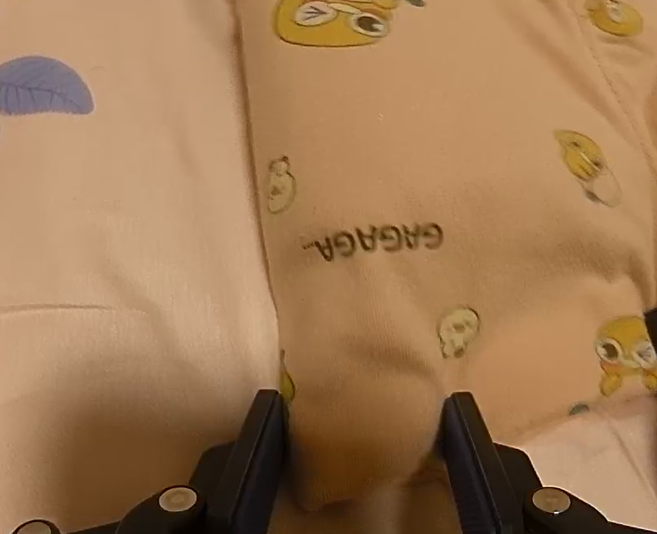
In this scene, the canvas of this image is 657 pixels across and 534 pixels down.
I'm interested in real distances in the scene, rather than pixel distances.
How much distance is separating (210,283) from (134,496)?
0.180 feet

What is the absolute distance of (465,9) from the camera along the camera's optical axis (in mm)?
140

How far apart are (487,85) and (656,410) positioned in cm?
11.0

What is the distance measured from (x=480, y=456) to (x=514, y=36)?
128 mm

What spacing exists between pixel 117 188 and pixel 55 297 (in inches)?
1.44

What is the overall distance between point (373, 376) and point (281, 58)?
0.283 feet

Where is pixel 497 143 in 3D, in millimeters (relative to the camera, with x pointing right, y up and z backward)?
(44, 32, -123)

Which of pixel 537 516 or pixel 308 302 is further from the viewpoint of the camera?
pixel 308 302

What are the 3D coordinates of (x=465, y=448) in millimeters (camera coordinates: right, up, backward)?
(26, -35, -88)

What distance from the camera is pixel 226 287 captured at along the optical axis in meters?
0.123

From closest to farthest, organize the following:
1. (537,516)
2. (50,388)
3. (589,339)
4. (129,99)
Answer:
(537,516) → (50,388) → (589,339) → (129,99)

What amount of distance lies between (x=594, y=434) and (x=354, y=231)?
85 millimetres

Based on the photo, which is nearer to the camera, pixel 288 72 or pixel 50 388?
pixel 50 388

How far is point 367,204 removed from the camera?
114mm

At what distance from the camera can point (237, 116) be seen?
0.153 m

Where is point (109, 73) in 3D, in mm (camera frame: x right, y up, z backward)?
(-78, 68, -156)

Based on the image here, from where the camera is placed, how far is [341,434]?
0.104 meters

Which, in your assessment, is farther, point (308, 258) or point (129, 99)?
point (129, 99)

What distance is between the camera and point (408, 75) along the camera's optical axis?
125 mm

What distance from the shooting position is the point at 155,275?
0.122 meters

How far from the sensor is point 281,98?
126 mm

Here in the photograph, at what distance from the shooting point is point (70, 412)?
3.97 inches

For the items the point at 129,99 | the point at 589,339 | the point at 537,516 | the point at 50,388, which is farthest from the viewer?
the point at 129,99
